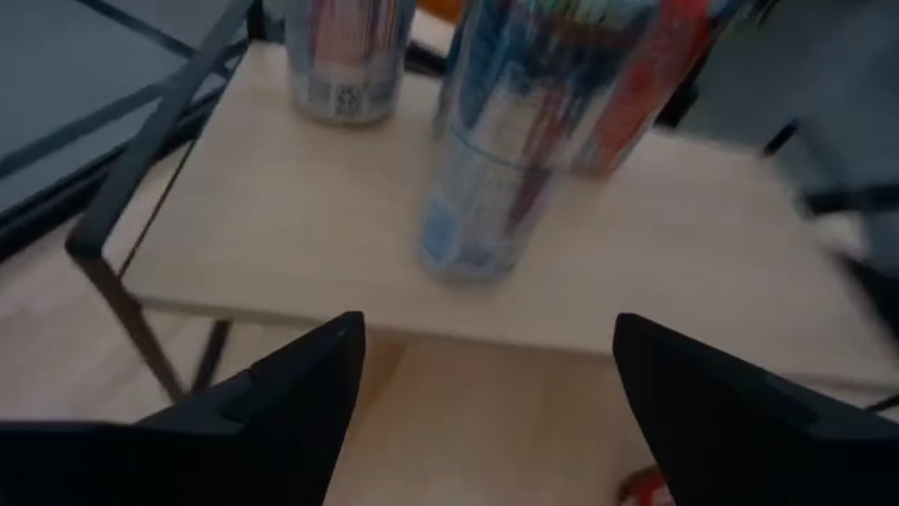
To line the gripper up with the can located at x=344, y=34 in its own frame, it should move 6.0 cm left and 8.0 cm up.
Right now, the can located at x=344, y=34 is 16.7 cm from the gripper tips.
